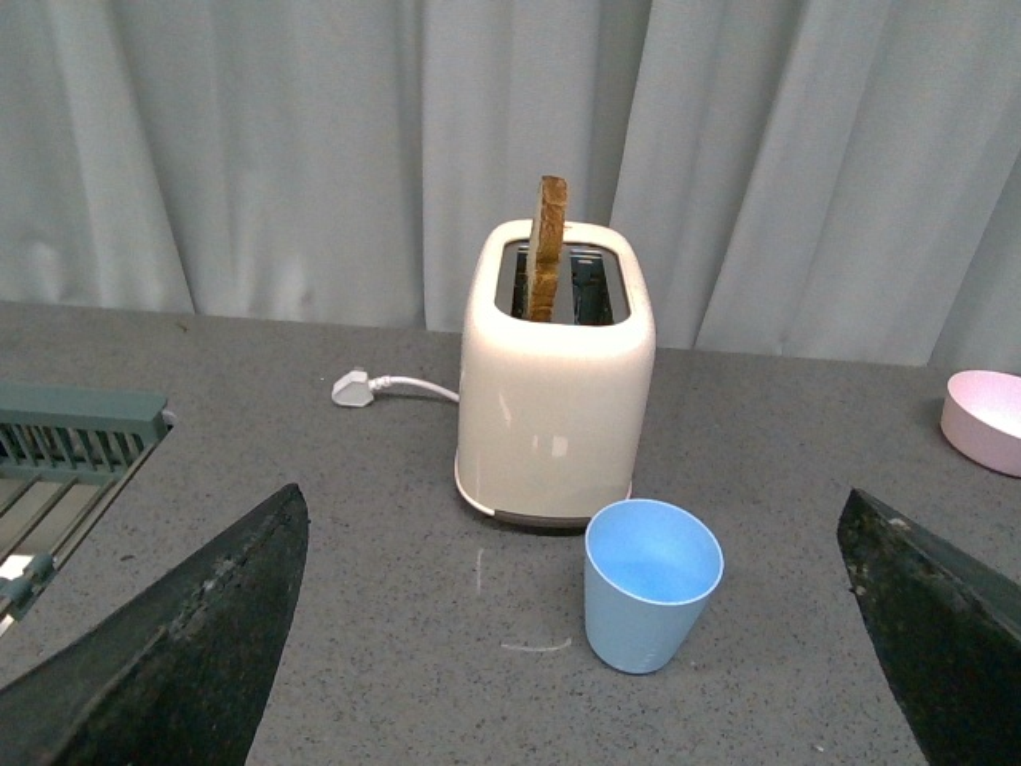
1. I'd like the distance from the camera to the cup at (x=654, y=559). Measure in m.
Approx. 0.409 metres
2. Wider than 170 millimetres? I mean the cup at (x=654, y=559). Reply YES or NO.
NO
